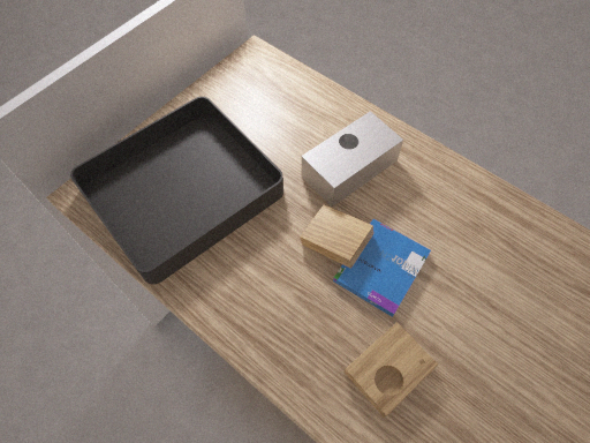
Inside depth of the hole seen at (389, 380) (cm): 1.4 cm
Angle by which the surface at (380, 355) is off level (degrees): 0°
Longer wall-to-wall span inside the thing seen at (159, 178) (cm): 26.6 cm
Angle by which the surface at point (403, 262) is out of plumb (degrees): 90°
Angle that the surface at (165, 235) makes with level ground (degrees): 0°
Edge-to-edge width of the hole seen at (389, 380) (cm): 3.9 cm
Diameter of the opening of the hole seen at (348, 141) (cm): 3.4 cm
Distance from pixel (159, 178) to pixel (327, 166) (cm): 29.5 cm
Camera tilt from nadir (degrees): 29°
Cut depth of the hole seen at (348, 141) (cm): 2.0 cm
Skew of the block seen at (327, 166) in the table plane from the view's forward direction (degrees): 52°
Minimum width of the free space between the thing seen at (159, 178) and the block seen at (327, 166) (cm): 4.0 cm
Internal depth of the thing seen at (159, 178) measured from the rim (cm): 4.5 cm
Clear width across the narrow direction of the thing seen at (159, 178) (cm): 23.6 cm
